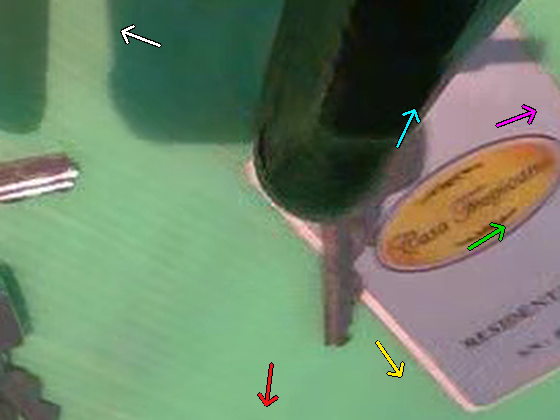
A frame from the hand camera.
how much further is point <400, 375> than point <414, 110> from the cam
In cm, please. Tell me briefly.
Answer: By about 9 centimeters.
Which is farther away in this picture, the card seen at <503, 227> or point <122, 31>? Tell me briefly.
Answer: The card seen at <503, 227>.
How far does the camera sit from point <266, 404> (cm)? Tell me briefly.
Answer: Somewhere near 18 centimeters.
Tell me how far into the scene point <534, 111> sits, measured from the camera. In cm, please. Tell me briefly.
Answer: About 15 centimeters from the camera.
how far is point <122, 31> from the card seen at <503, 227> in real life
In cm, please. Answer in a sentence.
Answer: That's roughly 8 centimeters.
